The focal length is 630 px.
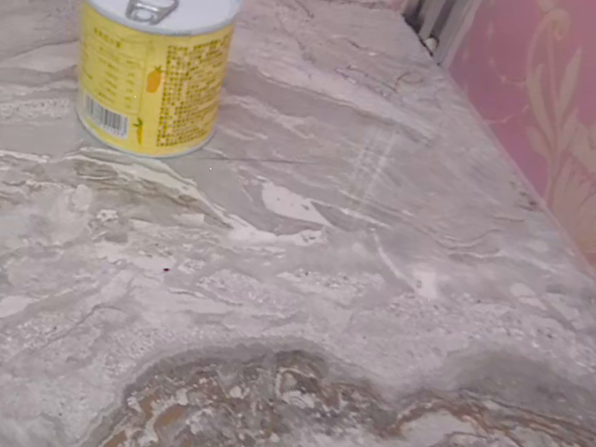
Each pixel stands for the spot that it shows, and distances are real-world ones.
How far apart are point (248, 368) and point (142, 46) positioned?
0.450 ft

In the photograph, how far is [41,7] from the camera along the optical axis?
0.383 meters

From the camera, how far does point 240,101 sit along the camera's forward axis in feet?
1.202

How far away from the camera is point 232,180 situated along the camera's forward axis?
315 mm

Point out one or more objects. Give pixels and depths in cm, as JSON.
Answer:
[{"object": "can", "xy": [161, 54], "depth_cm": 27.7}]

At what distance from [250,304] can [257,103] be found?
14.5 centimetres

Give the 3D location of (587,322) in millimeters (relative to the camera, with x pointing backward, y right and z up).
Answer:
(-312, 121, -43)

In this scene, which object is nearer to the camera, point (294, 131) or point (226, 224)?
point (226, 224)

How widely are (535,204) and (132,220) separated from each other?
0.699 ft

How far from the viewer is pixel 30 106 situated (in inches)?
12.24

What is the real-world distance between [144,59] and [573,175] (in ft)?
0.933

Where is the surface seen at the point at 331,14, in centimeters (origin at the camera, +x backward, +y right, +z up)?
(-47.8, 1.7, 13.3)

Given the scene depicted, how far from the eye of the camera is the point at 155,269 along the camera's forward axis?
0.256 metres

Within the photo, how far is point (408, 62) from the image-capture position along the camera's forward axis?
454mm

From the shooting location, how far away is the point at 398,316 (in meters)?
0.280

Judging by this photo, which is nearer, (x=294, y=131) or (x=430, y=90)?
(x=294, y=131)

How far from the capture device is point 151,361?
0.724ft
